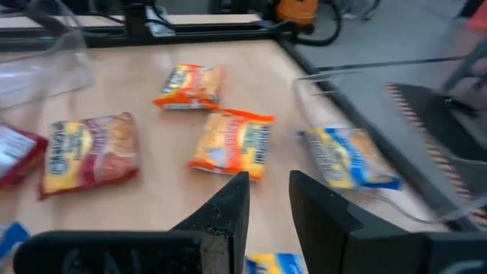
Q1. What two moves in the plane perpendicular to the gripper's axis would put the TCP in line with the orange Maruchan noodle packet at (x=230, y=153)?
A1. Left by 31 mm / down by 89 mm.

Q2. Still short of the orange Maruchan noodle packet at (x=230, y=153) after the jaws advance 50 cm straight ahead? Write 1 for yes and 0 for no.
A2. 0

